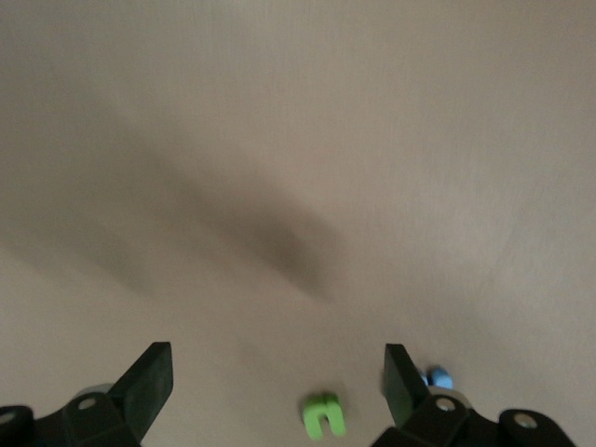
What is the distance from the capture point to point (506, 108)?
171 millimetres

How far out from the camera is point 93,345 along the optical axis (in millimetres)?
204

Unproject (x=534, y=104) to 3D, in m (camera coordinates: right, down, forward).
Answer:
(0.111, -0.059, 0.171)

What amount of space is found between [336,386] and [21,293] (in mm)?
184

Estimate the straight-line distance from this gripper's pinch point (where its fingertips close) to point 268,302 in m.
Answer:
0.041

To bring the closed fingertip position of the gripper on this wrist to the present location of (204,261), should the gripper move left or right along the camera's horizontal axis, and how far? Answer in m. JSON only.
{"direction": "left", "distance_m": 0.041}

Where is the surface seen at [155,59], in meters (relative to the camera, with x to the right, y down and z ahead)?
(-0.066, -0.077, 0.163)

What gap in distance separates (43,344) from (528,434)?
233 millimetres

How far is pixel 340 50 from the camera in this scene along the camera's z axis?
6.42 inches

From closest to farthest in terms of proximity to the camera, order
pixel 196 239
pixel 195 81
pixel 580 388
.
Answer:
pixel 195 81
pixel 196 239
pixel 580 388

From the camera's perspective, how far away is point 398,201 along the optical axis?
18.4cm

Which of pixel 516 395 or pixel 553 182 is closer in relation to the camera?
pixel 553 182

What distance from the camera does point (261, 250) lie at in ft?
0.624

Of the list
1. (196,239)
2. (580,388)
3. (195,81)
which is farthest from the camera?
(580,388)

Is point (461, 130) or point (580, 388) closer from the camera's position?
point (461, 130)

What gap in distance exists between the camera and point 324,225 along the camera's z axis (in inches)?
7.35

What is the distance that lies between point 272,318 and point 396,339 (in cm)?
7.2

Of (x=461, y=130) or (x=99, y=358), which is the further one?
(x=99, y=358)

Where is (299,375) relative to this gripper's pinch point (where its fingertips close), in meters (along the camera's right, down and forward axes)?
(0.009, 0.025, 0.048)

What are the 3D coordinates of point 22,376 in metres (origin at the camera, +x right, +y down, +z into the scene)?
(-0.162, 0.087, 0.209)

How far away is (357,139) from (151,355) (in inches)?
5.10

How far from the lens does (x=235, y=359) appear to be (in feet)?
0.683

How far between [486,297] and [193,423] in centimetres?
18.9

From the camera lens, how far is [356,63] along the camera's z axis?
16.5cm

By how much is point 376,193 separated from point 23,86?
0.174m

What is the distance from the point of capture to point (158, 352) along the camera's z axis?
0.451 ft

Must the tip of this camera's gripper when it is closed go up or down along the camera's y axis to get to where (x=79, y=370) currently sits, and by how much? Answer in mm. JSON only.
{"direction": "down", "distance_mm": 21}
